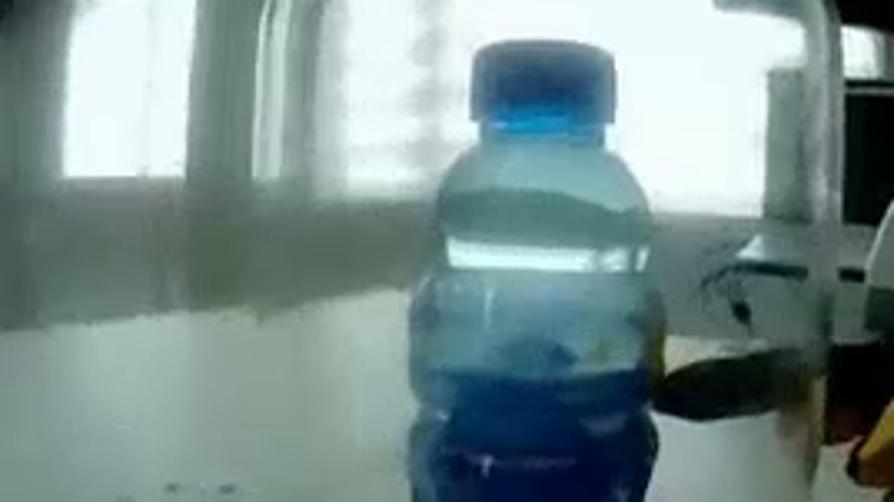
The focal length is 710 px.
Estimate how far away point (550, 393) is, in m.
0.162
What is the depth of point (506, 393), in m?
0.163
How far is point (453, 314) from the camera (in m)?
0.171
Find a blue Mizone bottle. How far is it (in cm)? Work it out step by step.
Location: (533, 307)
Edges: (420, 400), (646, 400)
Size in the image = 646 − 420 = 226 px
Real size ≈ 5.7 cm
Distance = focal length × real size ÷ size in the image = 710 × 5.7 ÷ 226 = 17.9 cm
